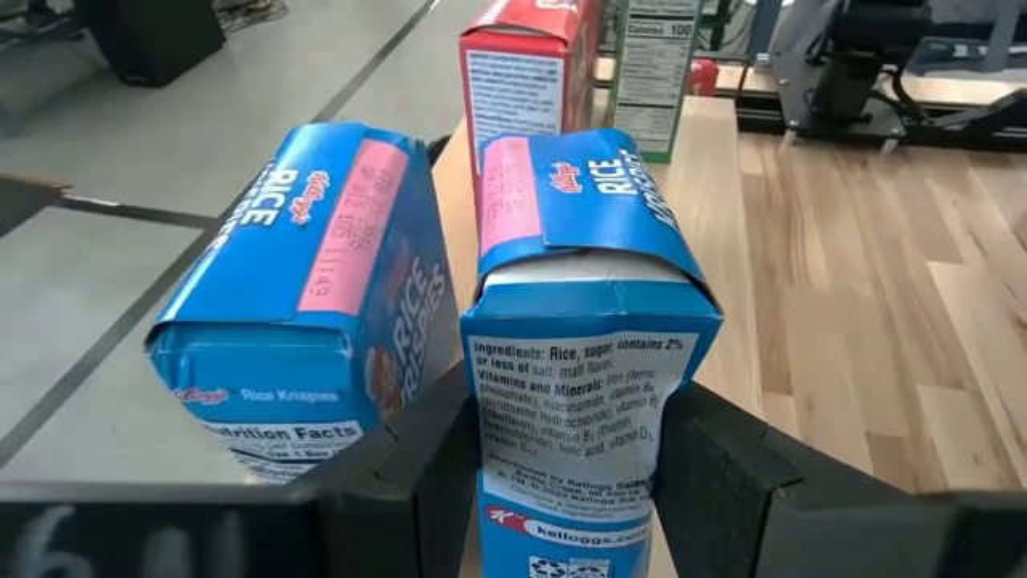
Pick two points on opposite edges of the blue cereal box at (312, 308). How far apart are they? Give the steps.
True span ≈ 8.0 cm
Edge pixels: (203, 422), (432, 184)
Apparent span = √((432 − 203)² + (422 − 184)²) = 330 px
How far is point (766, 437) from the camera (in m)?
0.071
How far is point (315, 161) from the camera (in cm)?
12.0
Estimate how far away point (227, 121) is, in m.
2.423
